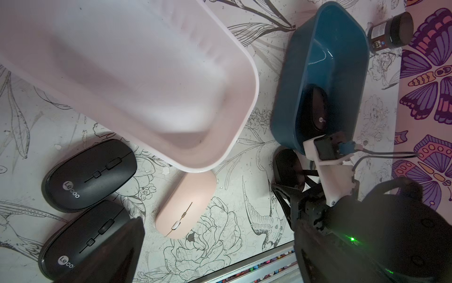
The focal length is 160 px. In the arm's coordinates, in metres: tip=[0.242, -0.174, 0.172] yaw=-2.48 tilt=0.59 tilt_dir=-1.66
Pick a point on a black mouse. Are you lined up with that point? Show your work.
Black mouse: pixel (77, 239)
Going straight down, the gripper lands at: (174, 168)
Error right in the picture ≈ -0.114 m
Error up in the picture ≈ -0.063 m
Picture right, in the arm's axes = (cos(yaw), sin(yaw)) = (cos(-2.48), sin(-2.48)) = (-0.789, -0.614)
Picture up, in the arm's axes = (-sin(yaw), cos(yaw)) = (0.614, -0.789)
Move = error right × picture right + error up × picture up = -0.114 × (-0.789, -0.614) + (-0.063) × (0.614, -0.789) = (0.051, 0.120) m
New position = tip + move = (0.242, -0.174) + (0.051, 0.120) = (0.293, -0.054) m
Length of the move = √(0.051² + 0.120²) = 0.130 m
Lined up (within 0.02 m)? 0.130 ≥ 0.02, so no
